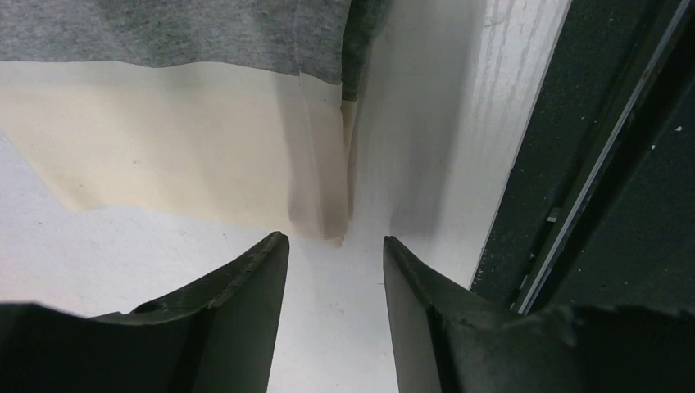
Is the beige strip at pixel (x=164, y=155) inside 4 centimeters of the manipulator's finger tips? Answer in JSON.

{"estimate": false}

